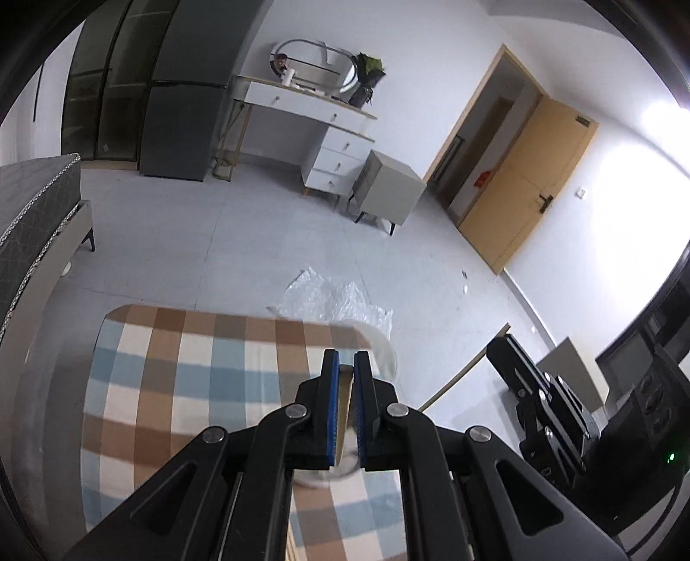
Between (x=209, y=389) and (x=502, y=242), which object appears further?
(x=502, y=242)

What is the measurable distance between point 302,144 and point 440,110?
121.5 cm

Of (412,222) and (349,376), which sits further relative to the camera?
(412,222)

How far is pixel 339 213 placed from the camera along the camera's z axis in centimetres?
182.5

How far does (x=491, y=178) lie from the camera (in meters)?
2.43

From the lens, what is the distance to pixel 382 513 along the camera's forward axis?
13.15 inches

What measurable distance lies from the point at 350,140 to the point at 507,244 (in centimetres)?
184.6

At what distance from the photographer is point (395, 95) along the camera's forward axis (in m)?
1.61

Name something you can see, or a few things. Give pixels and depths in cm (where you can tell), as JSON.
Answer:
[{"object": "checked brown-and-blue tablecloth", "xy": [181, 388], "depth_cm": 35.6}, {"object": "pale round dish", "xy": [385, 350], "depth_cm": 83.5}, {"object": "pale wooden utensil handle", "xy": [345, 414]}, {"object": "table", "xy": [155, 388], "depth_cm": 33.2}]

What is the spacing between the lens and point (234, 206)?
1.38 meters

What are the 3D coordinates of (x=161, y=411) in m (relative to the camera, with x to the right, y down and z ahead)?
(-0.286, 0.182, 0.314)

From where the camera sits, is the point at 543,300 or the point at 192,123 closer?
the point at 192,123

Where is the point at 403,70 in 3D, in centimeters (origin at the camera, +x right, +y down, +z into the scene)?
(45.4, -170.3, 145.2)

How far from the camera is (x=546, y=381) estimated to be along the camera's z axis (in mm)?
131

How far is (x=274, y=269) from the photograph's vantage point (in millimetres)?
1167

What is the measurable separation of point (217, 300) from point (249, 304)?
0.12 m

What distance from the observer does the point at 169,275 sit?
88.9 cm

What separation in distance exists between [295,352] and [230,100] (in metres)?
1.66
